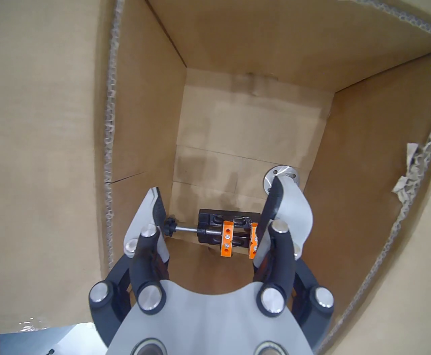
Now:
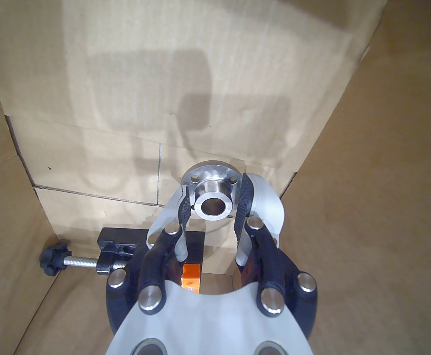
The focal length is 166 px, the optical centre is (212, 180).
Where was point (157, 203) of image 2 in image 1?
[237, 192]
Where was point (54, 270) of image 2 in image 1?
[171, 232]
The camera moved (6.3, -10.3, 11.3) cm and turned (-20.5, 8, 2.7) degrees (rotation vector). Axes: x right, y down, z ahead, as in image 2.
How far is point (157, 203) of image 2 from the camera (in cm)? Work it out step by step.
Same point in image 1: (237, 192)
Lens distortion: small
Corrected for the turn = (237, 192) rotated by (20.5, -8, -2.7) degrees = (213, 131)
Disparity in y = 131 - 203 = -72 px
Pixels from centre = 131 - 180 = -49 px
Depth = (focal length × move down - pixels from centre × move ahead) / disparity = (166 × (-10.3) - (-49) × 11.3) / (-72) = (-1709.8 - (-553.7)) / (-72) = -1156.1 / (-72) = 16.1 cm
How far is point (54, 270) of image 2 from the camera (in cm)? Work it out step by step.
Same point in image 1: (171, 232)
Lens distortion: too large to triangulate
Depth ≈ 16.9 cm
